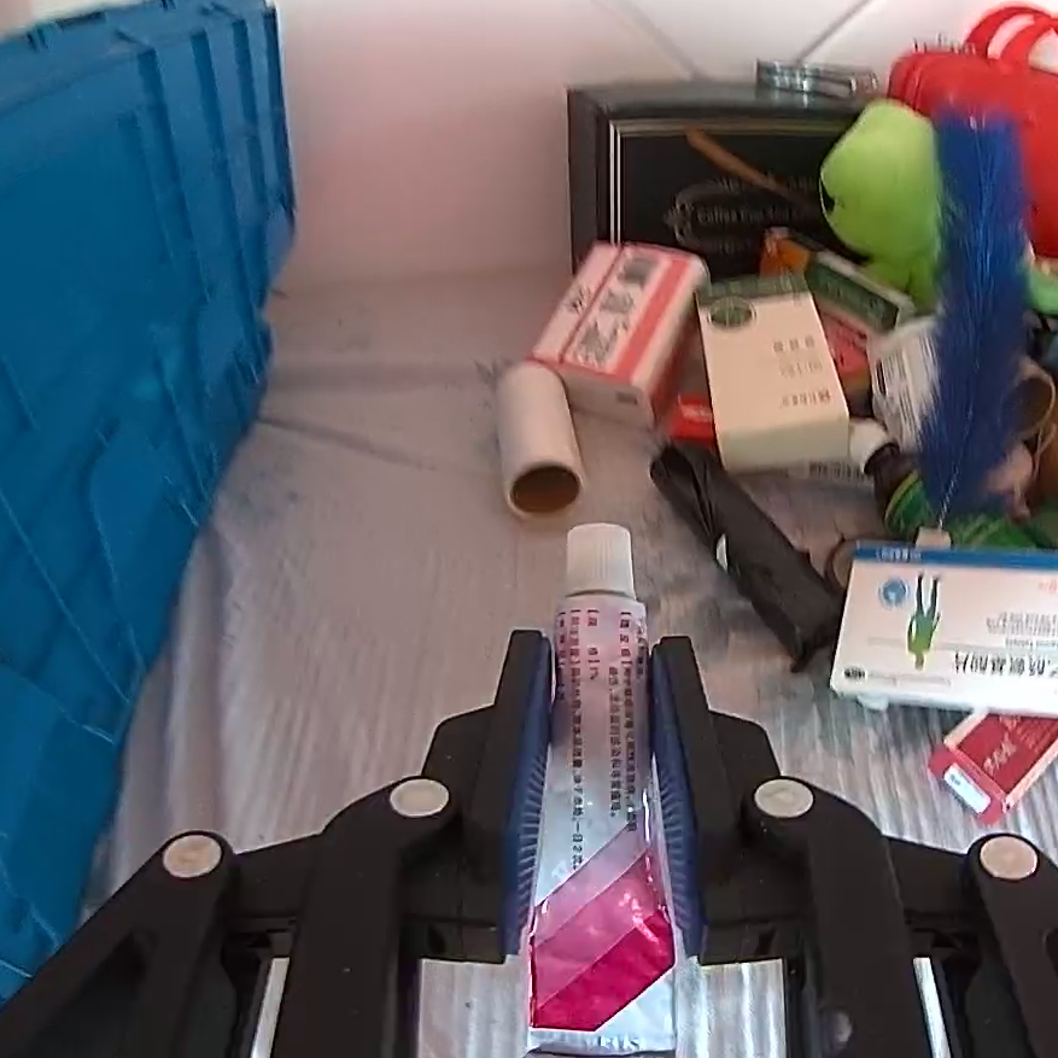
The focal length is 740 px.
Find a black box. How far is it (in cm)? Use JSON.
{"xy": [681, 196], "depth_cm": 53.9}
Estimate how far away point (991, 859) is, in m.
0.062
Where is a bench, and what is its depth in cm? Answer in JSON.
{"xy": [379, 570], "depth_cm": 39.0}
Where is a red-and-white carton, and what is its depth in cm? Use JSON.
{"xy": [1006, 757], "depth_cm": 26.1}
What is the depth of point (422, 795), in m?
0.077
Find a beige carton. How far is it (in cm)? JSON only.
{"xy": [771, 376], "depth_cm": 41.7}
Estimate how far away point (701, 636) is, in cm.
35.5
